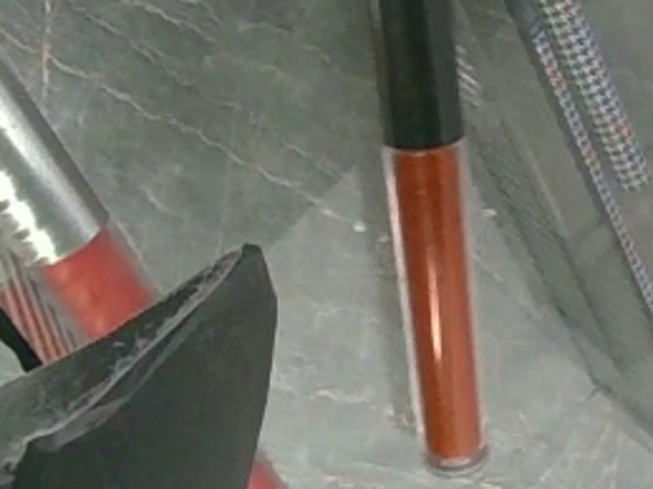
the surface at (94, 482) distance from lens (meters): 0.091
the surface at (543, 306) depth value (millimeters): 288
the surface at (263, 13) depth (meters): 0.231
